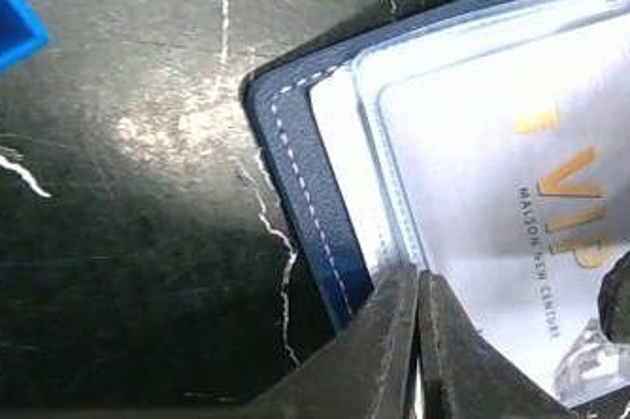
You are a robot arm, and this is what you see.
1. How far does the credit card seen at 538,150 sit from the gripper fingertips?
About 3.7 centimeters
